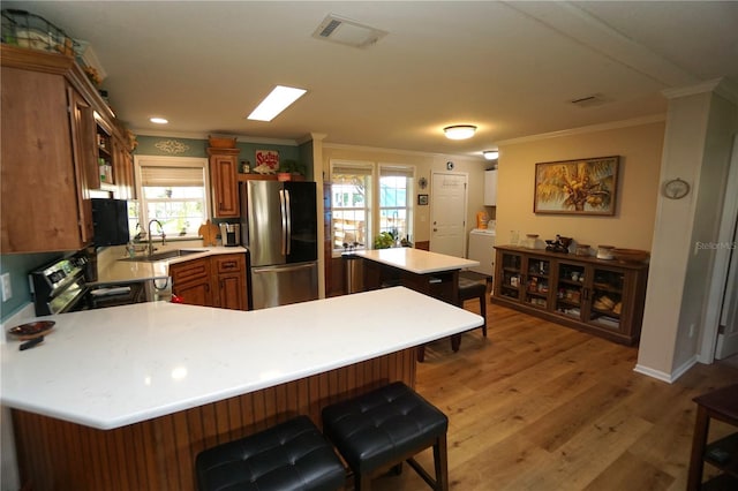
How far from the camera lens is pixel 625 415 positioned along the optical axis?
237 centimetres

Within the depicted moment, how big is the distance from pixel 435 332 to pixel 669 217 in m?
2.47

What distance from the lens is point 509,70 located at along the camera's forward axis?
2.24 m

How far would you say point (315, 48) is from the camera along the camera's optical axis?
1.94 metres

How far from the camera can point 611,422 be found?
2.29 metres

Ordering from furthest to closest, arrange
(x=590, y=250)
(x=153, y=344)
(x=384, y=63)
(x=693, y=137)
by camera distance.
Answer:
(x=590, y=250), (x=693, y=137), (x=384, y=63), (x=153, y=344)

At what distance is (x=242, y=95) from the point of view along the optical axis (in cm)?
278

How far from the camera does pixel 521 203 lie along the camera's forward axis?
15.7 ft

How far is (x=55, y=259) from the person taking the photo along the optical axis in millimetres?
1952

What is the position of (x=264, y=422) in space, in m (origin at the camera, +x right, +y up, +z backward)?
(-0.47, -0.79, -1.50)

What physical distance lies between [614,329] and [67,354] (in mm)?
4447

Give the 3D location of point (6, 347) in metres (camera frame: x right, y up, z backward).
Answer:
(-1.43, -0.40, -1.33)

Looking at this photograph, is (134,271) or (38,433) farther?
(134,271)

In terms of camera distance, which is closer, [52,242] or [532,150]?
[52,242]

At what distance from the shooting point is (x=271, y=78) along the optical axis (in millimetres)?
2406

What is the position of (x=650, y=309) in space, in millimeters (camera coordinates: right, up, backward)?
(2379, -540, -2836)

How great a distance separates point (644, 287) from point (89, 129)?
474cm

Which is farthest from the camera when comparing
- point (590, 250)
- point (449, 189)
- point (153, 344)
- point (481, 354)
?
point (449, 189)

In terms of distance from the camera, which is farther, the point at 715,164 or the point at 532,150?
the point at 532,150

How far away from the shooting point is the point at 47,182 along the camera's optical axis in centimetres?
143

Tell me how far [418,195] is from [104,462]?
540 cm

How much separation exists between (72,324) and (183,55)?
1600 millimetres

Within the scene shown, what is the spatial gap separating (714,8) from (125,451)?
316 centimetres
